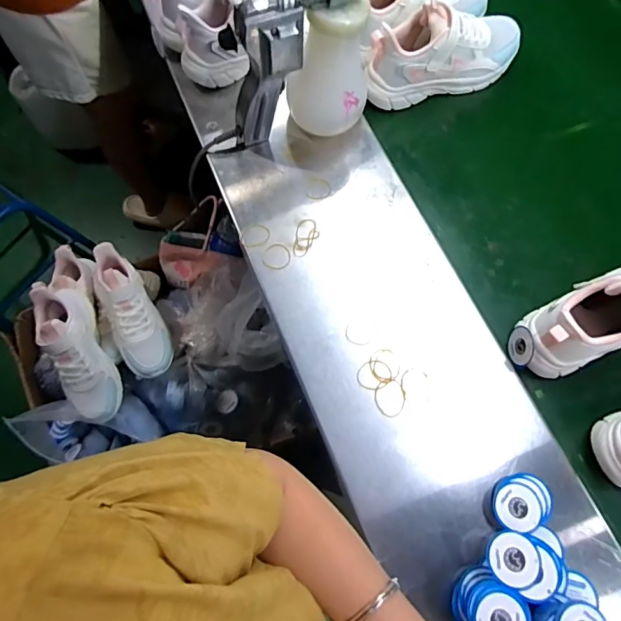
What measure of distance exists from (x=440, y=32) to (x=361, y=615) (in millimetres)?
695

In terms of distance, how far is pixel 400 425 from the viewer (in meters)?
0.50

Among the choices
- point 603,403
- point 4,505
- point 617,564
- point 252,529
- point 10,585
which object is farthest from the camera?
point 603,403

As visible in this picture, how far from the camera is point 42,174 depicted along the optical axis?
4.694ft

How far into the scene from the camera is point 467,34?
66.1cm

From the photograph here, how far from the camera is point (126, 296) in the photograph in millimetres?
816

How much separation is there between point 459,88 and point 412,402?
50.0cm

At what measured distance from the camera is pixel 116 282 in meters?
0.81

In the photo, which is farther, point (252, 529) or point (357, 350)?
point (357, 350)

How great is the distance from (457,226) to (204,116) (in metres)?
0.41

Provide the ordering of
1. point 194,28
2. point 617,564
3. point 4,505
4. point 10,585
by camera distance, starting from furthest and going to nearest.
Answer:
1. point 194,28
2. point 617,564
3. point 4,505
4. point 10,585

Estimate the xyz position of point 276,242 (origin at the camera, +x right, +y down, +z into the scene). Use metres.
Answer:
(-0.044, -0.088, 0.590)

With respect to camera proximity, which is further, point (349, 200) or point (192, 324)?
point (192, 324)

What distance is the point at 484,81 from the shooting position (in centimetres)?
72.0

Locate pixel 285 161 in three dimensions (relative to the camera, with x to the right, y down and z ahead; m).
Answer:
(-0.034, -0.207, 0.635)

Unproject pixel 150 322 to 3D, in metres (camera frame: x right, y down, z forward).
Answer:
(-0.292, 0.022, 0.834)

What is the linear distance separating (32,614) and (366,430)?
14.94 inches

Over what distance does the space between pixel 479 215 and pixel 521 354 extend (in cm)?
21.3

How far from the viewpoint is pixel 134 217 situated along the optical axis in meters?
1.37

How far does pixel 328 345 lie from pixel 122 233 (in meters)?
1.10

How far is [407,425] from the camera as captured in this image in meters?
0.50

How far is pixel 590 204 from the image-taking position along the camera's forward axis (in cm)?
65.9

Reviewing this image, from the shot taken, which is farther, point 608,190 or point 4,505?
point 608,190
